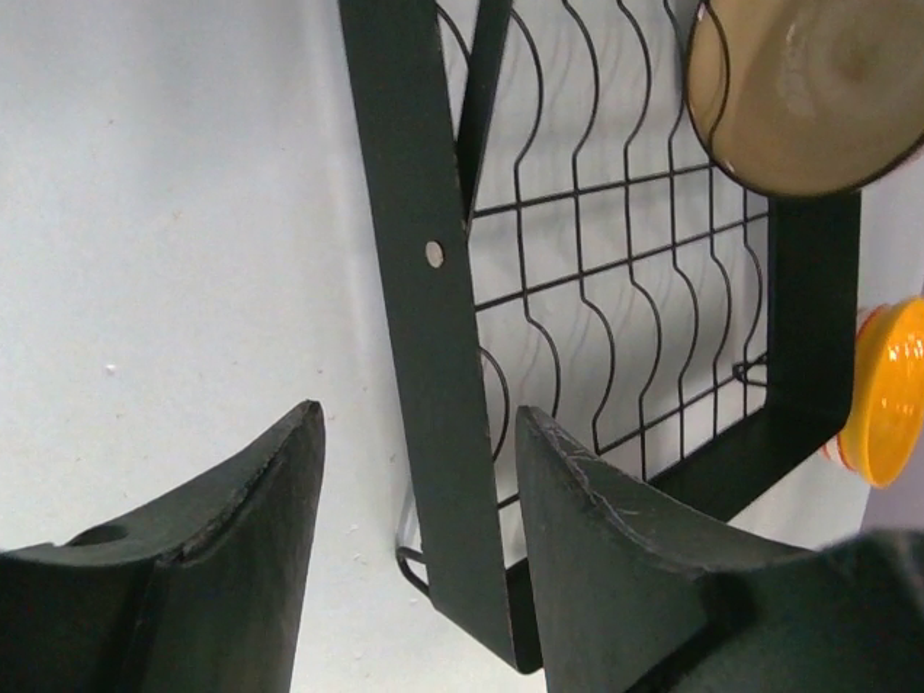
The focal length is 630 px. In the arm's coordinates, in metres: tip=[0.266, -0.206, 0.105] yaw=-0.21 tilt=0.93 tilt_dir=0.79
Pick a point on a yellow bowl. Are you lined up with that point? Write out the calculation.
Yellow bowl: at (900, 337)
Where the gripper would land if lowered vertically: (263, 364)
Gap right in the image: about 0.401 m
Gap up in the image: about -0.012 m (as if seen from straight overhead; perspective puts the point's pixel above the landing spot)
Image right, in the arm's axes = (cos(yaw), sin(yaw)) = (cos(-0.21), sin(-0.21)) = (0.978, -0.208)
Image up, in the arm's axes = (-sin(yaw), cos(yaw)) = (0.208, 0.978)
Move = gap right * image right + gap up * image up = 0.401 * (0.978, -0.208) + (-0.012) * (0.208, 0.978) = (0.390, -0.095) m
Goal = tip + move = (0.266, -0.206) + (0.390, -0.095) = (0.656, -0.301) m
Distance to move = sqrt(0.390^2 + (-0.095)^2) = 0.401 m
Lined up (within 0.02 m)? 0.401 >= 0.02, so no
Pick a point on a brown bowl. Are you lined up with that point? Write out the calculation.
Brown bowl: at (836, 82)
Where the gripper would land if lowered vertically: (263, 364)
Gap right in the image: about 0.249 m
Gap up in the image: about 0.121 m
Image right, in the arm's axes = (cos(yaw), sin(yaw)) = (cos(-0.21), sin(-0.21)) = (0.978, -0.208)
Image up, in the arm's axes = (-sin(yaw), cos(yaw)) = (0.208, 0.978)
Move = gap right * image right + gap up * image up = 0.249 * (0.978, -0.208) + 0.121 * (0.208, 0.978) = (0.269, 0.067) m
Goal = tip + move = (0.266, -0.206) + (0.269, 0.067) = (0.535, -0.139) m
Distance to move = sqrt(0.269^2 + 0.067^2) = 0.277 m
Lined up (within 0.02 m)? 0.277 >= 0.02, so no
